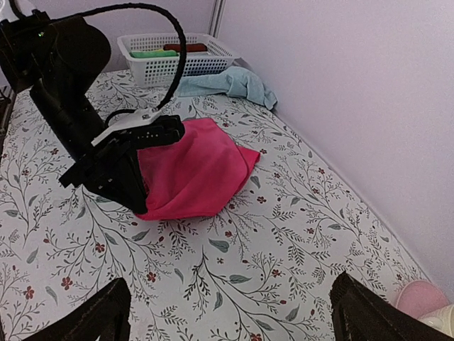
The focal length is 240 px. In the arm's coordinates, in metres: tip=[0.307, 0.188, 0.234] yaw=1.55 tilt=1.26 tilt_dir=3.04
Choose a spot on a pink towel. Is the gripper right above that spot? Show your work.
Pink towel: at (193, 175)
Going straight down, the gripper lands at: (190, 340)
Offset right in the picture ≈ -0.016 m
Offset up in the picture ≈ 0.232 m
Picture right, in the arm's axes = (cos(yaw), sin(yaw)) = (cos(1.55), sin(1.55)) = (0.021, 1.000)
Picture up, in the arm's axes = (-sin(yaw), cos(yaw)) = (-1.000, 0.021)
Move = offset right · picture right + offset up · picture up = -0.016 · (0.021, 1.000) + 0.232 · (-1.000, 0.021) = (-0.232, -0.011) m
Goal = tip + move = (0.307, 0.188) + (-0.232, -0.011) = (0.075, 0.177) m
Length of the move = √((-0.232)² + (-0.011)²) = 0.232 m
Lined up (within 0.02 m)? 0.232 ≥ 0.02, so no
